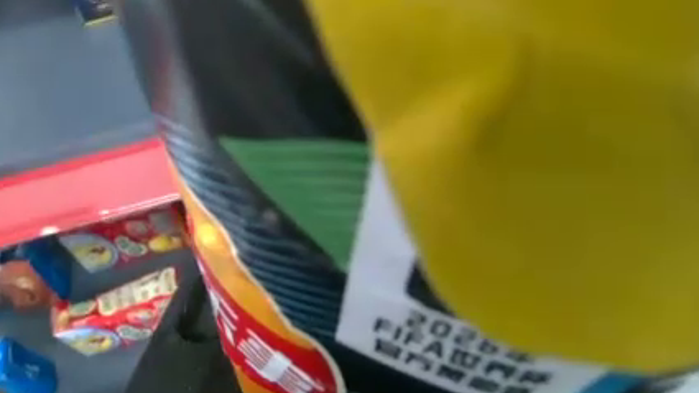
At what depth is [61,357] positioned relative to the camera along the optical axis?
1.785 ft

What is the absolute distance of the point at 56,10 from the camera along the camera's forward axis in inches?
13.65

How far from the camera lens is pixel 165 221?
22.47 inches

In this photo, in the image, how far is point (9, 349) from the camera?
1.595 feet

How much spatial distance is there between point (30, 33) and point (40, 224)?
13.6 cm

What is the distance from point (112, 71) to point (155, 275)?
0.900 feet

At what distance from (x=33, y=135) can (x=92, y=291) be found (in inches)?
13.14

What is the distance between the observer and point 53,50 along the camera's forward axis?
326mm

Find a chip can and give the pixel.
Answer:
(504, 119)

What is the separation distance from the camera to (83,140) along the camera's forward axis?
285 mm

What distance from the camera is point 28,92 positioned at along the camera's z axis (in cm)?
30.5

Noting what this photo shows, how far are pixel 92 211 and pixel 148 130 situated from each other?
0.06m

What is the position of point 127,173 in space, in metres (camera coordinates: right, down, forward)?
(-0.120, -0.013, 0.284)

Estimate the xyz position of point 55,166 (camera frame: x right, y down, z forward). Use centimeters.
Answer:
(-15.8, -1.6, 27.8)

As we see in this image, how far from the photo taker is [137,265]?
591 mm
